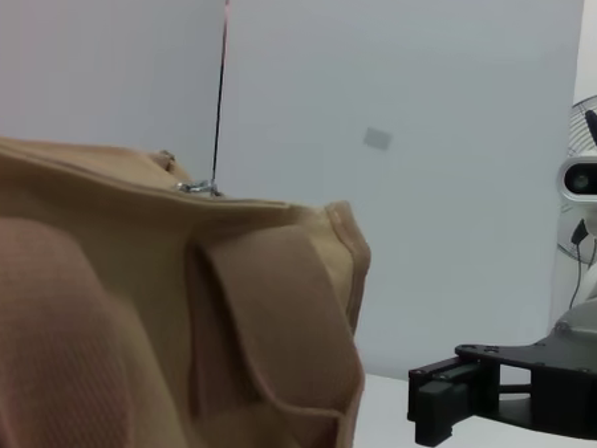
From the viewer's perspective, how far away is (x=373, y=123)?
35.65 inches

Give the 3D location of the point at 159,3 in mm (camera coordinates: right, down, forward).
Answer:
(-143, -228, 842)

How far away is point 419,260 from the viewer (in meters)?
0.890

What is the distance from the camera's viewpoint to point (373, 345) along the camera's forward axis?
91.3 centimetres

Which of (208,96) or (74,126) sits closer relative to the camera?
(74,126)

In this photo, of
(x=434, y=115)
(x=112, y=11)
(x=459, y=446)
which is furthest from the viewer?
(x=434, y=115)

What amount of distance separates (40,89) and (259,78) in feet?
1.048

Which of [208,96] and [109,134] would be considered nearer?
[109,134]

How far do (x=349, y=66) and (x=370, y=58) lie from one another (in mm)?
26

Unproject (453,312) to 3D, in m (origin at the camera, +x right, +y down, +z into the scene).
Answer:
(0.168, 0.096, 0.877)

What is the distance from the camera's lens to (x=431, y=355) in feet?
2.906

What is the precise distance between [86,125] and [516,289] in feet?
1.525

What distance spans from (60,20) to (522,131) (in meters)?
0.466

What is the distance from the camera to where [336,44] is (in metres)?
0.919

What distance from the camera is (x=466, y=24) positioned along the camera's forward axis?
862 millimetres

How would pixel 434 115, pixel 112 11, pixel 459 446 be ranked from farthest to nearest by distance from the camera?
pixel 434 115 → pixel 112 11 → pixel 459 446

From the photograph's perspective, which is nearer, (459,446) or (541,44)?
(459,446)

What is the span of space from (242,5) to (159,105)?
7.24 inches

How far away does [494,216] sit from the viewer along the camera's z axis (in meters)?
0.856

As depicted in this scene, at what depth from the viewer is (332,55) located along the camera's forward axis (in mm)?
922

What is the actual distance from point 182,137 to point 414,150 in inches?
10.23

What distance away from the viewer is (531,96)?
0.838 meters

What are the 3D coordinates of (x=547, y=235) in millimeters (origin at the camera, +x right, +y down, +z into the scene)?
(258, 12, 836)
